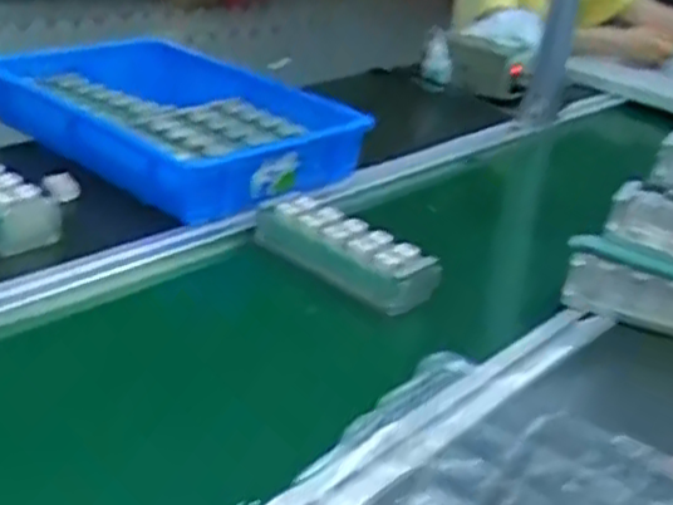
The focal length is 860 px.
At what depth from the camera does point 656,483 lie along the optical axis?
58.4cm

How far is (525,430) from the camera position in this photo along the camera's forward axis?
24.94 inches

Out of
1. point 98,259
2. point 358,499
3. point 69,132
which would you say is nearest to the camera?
point 358,499

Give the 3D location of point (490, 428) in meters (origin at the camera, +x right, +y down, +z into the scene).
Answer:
(0.112, 0.129, 0.629)

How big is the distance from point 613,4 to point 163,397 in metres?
1.571

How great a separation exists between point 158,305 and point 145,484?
7.64 inches

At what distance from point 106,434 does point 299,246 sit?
11.89 inches

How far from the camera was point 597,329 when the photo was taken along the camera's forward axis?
0.755 metres

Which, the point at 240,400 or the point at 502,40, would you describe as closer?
the point at 240,400

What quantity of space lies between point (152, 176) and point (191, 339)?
6.83 inches

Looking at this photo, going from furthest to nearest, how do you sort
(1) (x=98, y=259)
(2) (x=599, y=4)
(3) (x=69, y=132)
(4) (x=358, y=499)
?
(2) (x=599, y=4)
(3) (x=69, y=132)
(1) (x=98, y=259)
(4) (x=358, y=499)

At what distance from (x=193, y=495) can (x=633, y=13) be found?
161.0 centimetres

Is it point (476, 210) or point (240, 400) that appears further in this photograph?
point (476, 210)

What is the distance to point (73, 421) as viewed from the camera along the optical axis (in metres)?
0.946

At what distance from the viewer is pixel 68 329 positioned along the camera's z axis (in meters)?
0.950

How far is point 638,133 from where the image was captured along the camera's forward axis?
151.9cm

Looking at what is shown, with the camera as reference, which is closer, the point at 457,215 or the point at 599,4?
the point at 457,215

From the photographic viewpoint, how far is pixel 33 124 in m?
1.047

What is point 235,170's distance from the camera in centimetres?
91.3

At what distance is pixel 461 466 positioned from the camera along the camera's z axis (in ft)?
1.906

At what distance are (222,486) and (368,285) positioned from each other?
10.81 inches

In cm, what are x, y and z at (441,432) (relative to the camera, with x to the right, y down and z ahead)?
(7.6, 13.1, 62.3)

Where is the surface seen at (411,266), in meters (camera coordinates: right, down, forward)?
(0.070, 0.014, 0.808)
